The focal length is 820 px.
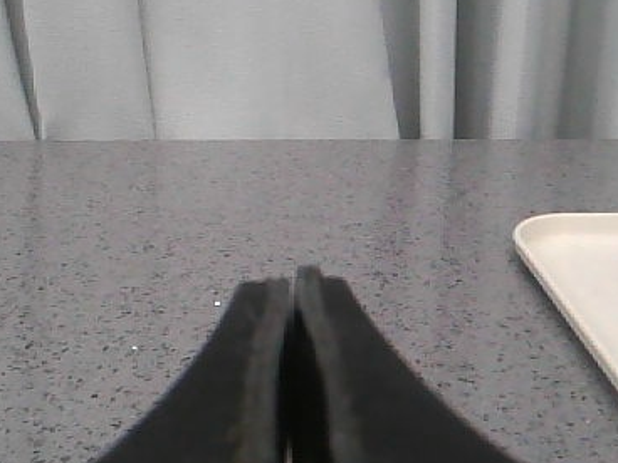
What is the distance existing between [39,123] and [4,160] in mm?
59

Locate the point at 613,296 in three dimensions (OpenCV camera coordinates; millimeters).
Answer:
(138, 29, 385)

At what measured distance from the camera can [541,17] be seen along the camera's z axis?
2.053ft

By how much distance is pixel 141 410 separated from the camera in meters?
0.301

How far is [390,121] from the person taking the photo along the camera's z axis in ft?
2.089

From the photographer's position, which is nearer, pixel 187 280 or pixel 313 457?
pixel 313 457

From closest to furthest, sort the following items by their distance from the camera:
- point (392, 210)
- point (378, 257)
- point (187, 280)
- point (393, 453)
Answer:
point (393, 453), point (187, 280), point (378, 257), point (392, 210)

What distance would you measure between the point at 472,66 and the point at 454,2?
5.8 cm

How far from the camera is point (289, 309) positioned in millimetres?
108

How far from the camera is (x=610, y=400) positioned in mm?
311

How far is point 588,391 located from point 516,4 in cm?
38.1

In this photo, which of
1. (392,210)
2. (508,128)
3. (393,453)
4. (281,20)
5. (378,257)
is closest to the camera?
(393,453)

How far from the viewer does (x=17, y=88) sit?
609 mm

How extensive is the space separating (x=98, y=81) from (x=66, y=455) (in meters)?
0.386

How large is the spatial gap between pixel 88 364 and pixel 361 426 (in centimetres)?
27.3

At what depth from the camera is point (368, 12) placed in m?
0.604

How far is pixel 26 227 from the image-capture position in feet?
1.521

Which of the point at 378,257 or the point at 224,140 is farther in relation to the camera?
the point at 224,140

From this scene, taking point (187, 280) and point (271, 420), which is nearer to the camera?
point (271, 420)

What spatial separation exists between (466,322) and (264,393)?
0.291 metres

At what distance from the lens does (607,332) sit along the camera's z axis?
35.4 cm

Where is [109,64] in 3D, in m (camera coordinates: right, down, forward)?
(-0.149, -0.124, 0.603)

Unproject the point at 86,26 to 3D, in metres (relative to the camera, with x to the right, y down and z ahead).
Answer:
(-0.163, -0.150, 0.589)
